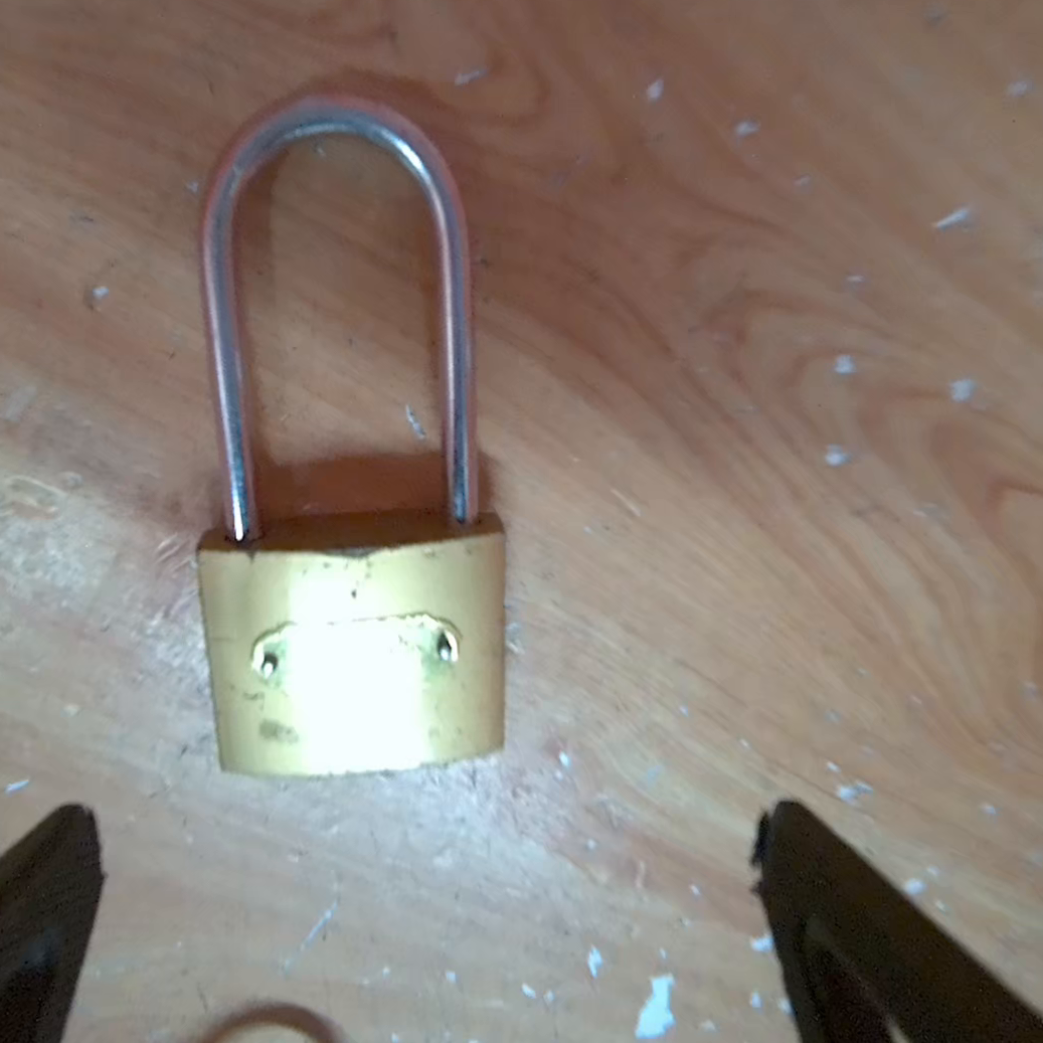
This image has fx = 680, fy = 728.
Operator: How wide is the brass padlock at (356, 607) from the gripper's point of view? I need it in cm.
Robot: Around 4.8 centimeters, I'd say.
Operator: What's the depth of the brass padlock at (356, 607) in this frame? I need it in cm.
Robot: Depth: 12.5 centimeters.
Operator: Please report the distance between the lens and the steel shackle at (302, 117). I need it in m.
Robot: The camera is 0.113 meters from the steel shackle at (302, 117).
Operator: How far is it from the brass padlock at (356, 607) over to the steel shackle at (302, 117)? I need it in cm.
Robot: Straight line: 8.0 centimeters.
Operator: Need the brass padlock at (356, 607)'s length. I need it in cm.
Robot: Looks like 11.5 centimeters.
